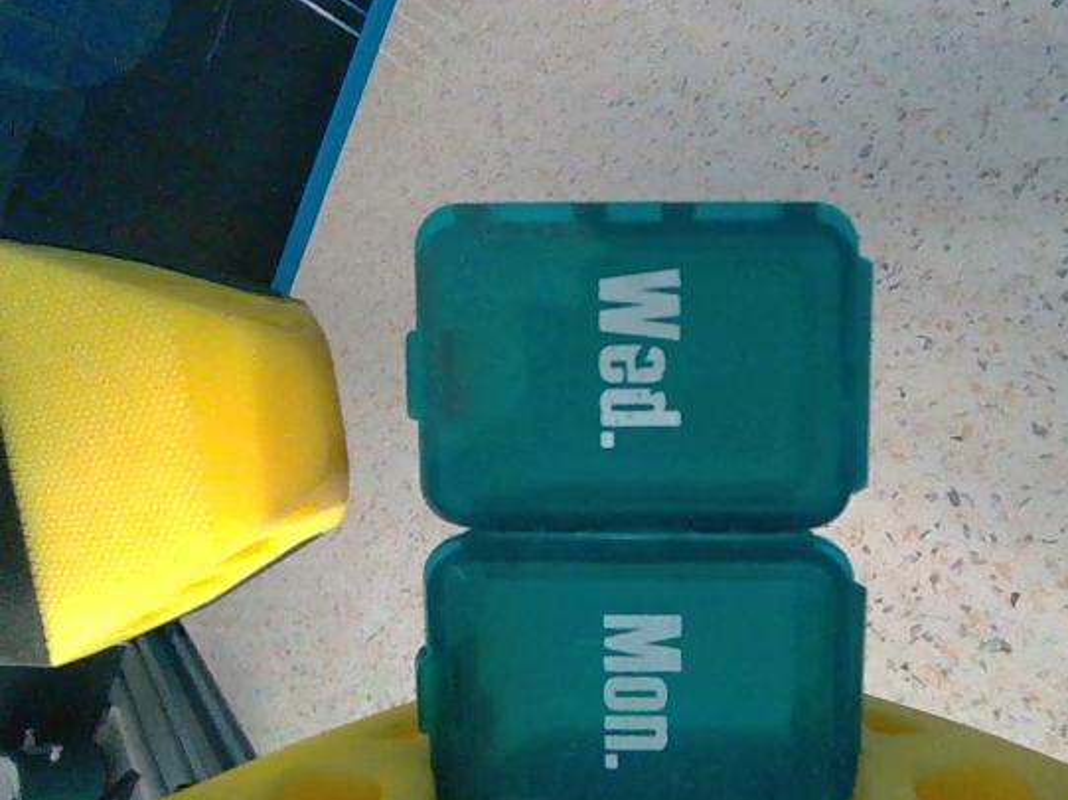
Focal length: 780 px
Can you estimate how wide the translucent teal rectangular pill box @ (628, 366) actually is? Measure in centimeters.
Approximately 2.9cm.
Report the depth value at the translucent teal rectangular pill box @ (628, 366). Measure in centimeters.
6.8cm, roughly.
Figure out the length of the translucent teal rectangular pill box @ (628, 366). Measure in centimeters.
About 4.2cm.
